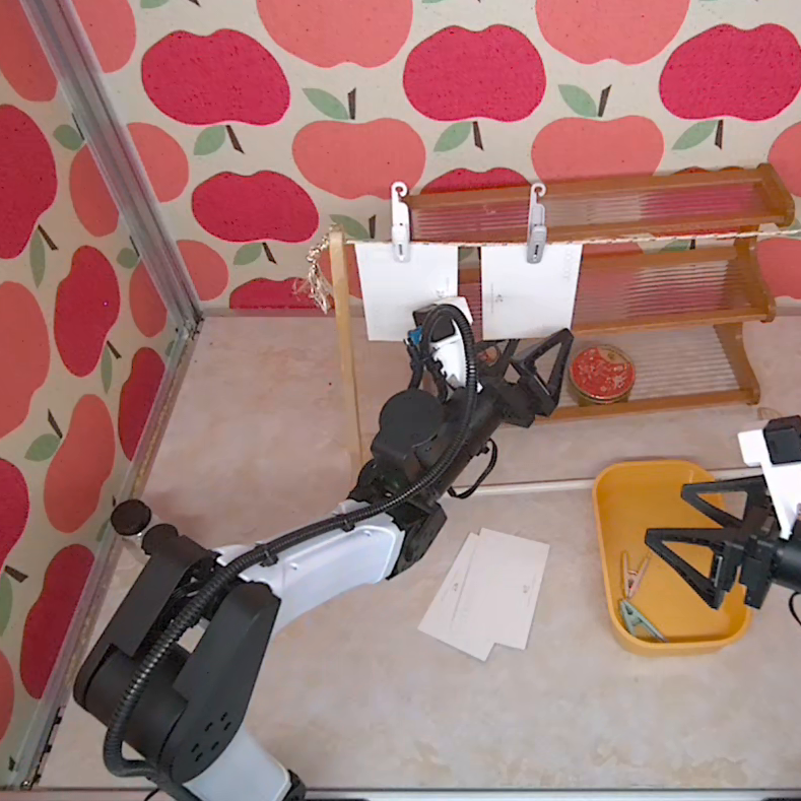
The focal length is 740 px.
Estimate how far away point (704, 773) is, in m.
0.798
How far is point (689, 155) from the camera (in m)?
1.064
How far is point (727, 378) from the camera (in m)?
1.150
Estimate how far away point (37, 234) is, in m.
0.880
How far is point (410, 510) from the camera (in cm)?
68.0
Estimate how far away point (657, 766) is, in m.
0.805
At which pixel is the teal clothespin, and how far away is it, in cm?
(631, 618), 89.0 cm
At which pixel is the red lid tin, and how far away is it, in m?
(599, 374), 1.102 m
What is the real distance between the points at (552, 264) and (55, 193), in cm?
65.1
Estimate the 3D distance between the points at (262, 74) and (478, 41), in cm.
28.5
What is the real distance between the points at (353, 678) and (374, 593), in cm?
10.1
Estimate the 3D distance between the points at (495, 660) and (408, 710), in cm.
11.3
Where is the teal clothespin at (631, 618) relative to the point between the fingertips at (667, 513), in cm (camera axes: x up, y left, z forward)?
-16.5, -0.6, 22.0
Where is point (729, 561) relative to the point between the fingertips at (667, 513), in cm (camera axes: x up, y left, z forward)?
-2.1, -2.7, -9.5
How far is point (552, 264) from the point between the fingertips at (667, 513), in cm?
25.1
